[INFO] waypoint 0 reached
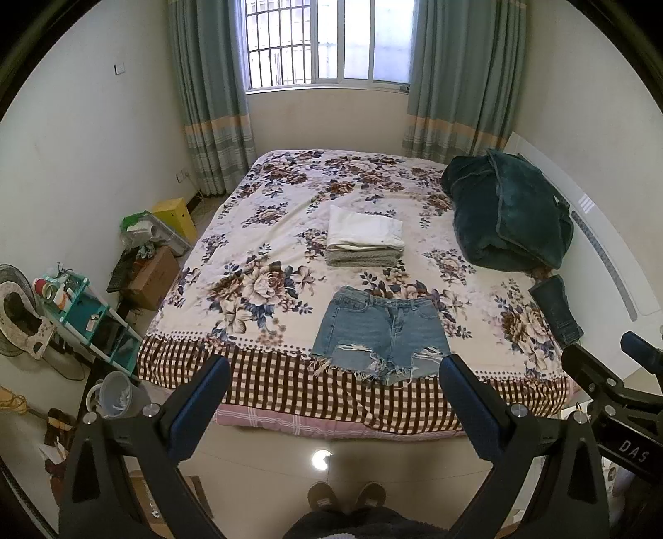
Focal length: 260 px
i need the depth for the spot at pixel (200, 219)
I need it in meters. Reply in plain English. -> It's about 2.105 meters away.
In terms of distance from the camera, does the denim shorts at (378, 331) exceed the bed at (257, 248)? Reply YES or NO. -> NO
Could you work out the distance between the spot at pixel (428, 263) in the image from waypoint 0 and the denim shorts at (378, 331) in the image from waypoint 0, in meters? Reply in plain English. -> Around 0.421 meters.
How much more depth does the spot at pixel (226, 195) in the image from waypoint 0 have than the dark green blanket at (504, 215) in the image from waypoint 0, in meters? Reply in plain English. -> 1.447 meters behind.
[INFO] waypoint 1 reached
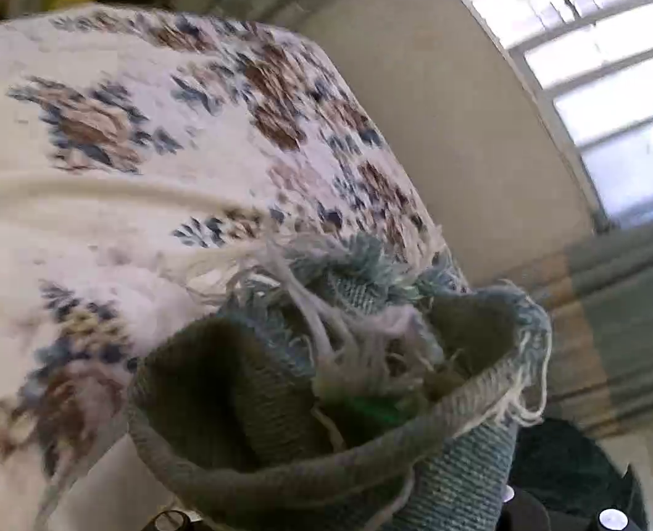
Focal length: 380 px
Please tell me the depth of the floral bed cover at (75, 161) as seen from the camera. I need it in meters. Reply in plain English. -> Estimated at 0.396 meters.
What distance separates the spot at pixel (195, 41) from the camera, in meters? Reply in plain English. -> Maybe 0.680 meters.
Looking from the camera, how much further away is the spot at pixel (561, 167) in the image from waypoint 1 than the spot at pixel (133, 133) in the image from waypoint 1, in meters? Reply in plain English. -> Around 0.648 meters deeper.
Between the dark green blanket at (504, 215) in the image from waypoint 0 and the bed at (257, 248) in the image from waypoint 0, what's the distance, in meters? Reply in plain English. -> Estimated: 1.103 meters.
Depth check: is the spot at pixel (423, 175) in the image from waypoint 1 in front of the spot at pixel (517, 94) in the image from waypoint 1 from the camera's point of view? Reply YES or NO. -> NO
